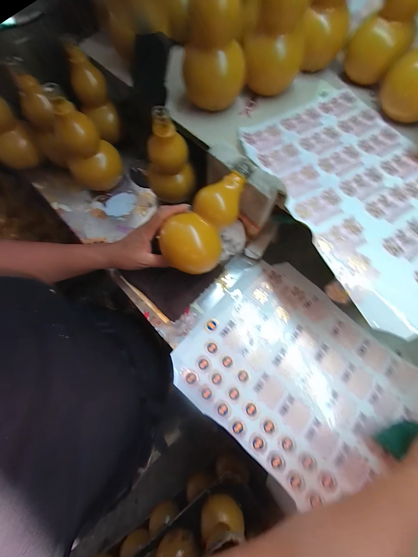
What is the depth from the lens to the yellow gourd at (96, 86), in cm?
45.0
